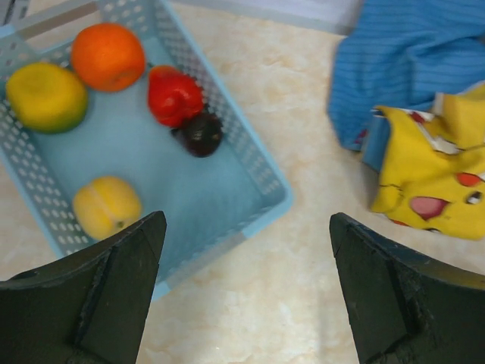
Prompt: Which half of the photo could be discarded by mistake without losing the orange fruit @ 108,61, left or right?
Response: right

Prompt: If this photo were rotated 90 degrees counterclockwise, would the dark purple fruit @ 199,134 be above or below the orange fruit @ 108,61?
Response: above

